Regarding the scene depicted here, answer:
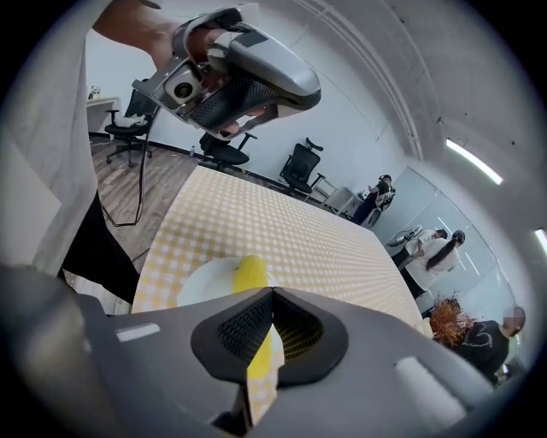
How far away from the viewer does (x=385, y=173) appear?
2752 mm

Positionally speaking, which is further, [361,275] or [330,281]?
[361,275]

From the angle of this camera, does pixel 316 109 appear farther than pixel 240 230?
Yes

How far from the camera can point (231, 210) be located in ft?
0.981

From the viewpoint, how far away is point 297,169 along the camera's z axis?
7.227ft

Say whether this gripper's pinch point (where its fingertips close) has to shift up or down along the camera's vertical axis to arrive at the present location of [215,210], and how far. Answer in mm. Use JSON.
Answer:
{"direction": "up", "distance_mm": 77}

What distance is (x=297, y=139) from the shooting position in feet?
6.636

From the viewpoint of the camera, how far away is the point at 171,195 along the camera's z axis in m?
1.156

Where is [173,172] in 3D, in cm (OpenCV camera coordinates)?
(-131.5, -63.5, 139.6)

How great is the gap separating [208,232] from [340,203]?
11.758 ft

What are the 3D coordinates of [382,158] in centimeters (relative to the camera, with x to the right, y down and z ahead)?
(268.2, -152.5, 243.9)

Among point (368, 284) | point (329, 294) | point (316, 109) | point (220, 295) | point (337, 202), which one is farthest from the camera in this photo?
point (337, 202)

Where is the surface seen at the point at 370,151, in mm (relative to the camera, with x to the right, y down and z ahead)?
(2183, -1549, 2303)

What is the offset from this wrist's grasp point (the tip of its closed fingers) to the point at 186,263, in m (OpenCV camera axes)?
(-0.126, 0.012, 0.065)

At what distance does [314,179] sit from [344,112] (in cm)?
142.5

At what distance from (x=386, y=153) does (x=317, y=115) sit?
212.3cm

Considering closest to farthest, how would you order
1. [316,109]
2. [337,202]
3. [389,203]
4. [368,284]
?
[368,284] → [316,109] → [389,203] → [337,202]

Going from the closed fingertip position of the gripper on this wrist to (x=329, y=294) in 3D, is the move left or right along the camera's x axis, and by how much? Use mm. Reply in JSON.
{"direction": "right", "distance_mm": 139}

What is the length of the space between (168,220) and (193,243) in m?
0.067

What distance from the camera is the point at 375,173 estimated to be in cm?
271.4

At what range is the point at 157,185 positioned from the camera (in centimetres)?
113.8

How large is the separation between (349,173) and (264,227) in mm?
3128

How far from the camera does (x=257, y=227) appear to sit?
308mm

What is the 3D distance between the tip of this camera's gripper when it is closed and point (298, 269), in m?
0.197

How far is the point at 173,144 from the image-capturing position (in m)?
1.623

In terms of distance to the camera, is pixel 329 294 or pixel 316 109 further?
pixel 316 109

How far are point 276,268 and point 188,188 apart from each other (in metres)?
0.273
